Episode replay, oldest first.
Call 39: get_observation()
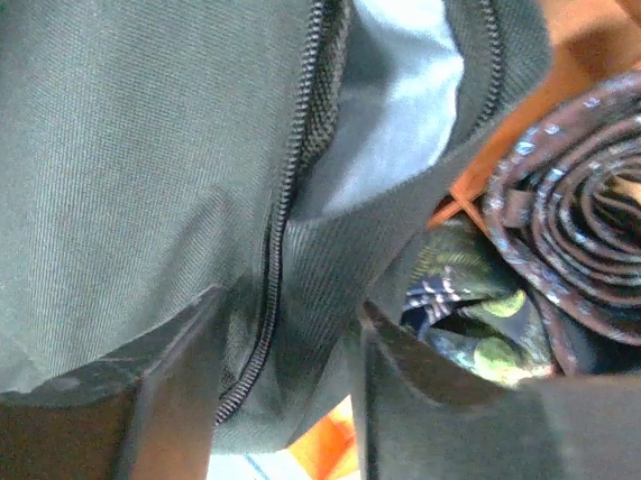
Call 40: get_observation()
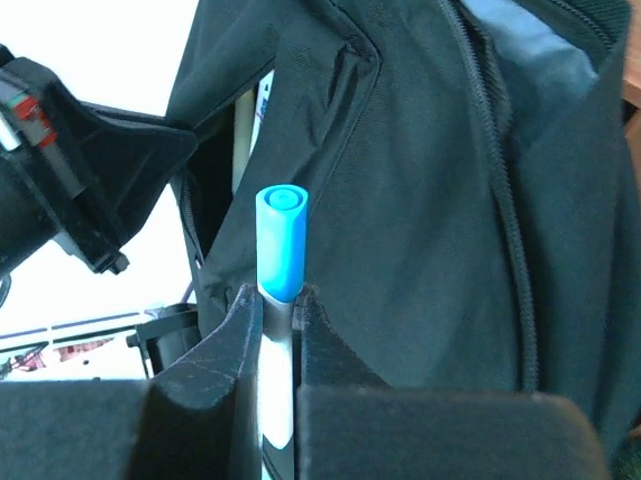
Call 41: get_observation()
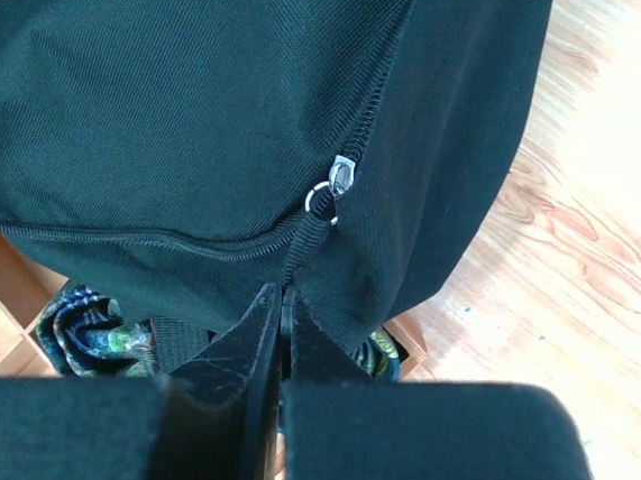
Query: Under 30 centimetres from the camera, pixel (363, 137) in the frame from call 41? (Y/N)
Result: Y
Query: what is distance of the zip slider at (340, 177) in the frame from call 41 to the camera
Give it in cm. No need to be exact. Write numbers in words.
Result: sixteen centimetres
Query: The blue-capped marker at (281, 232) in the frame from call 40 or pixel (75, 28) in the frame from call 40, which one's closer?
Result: the blue-capped marker at (281, 232) in the frame from call 40
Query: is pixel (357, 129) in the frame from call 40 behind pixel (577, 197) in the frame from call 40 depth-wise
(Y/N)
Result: Y
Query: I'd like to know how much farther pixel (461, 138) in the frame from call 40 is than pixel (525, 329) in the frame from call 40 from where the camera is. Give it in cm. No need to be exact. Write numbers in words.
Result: four centimetres
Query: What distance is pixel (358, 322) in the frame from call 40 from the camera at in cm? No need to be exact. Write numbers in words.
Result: twenty-six centimetres
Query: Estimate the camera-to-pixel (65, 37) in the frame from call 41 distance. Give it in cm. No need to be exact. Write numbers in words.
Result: eighteen centimetres
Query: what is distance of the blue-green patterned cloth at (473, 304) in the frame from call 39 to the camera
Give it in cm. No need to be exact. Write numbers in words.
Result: eighteen centimetres
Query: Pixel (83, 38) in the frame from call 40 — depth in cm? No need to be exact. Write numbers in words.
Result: fifty-one centimetres
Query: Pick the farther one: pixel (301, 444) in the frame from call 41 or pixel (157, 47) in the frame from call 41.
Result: pixel (157, 47) in the frame from call 41
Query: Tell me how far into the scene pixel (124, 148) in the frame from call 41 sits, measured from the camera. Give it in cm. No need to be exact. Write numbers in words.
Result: eighteen centimetres
